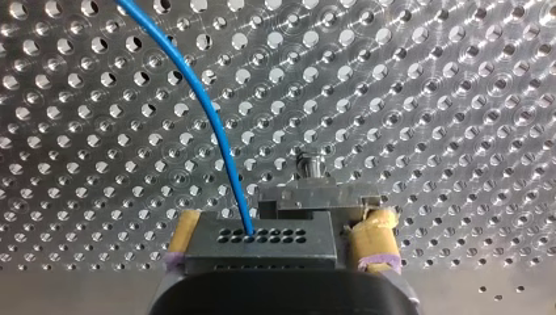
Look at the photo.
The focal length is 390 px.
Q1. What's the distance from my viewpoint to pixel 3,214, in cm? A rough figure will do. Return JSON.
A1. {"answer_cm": 29}

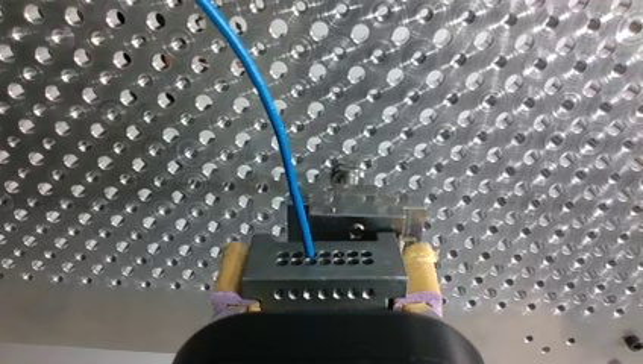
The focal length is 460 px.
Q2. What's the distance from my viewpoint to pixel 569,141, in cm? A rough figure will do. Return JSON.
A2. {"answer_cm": 25}

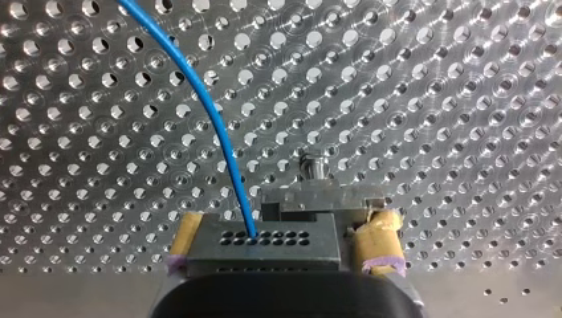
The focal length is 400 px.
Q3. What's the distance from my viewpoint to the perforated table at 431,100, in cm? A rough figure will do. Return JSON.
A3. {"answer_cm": 24}

